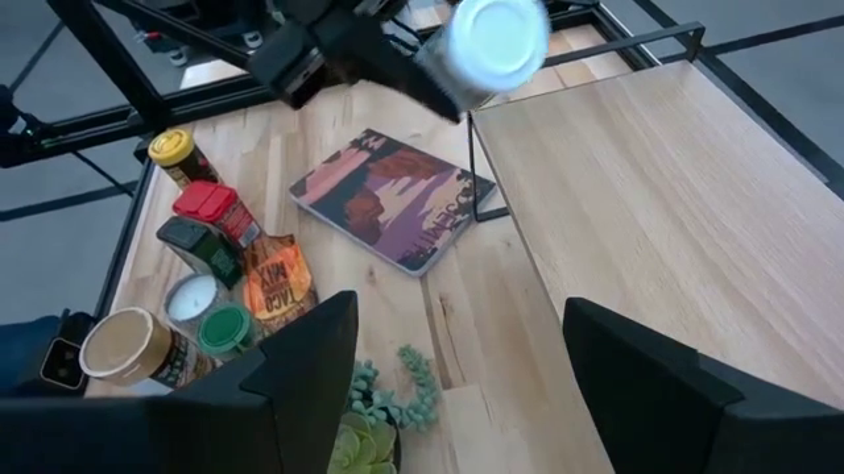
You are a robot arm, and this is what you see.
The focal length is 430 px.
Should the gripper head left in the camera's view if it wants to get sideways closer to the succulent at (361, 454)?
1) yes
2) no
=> 1
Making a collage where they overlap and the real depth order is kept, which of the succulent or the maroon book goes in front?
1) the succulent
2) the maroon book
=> 1
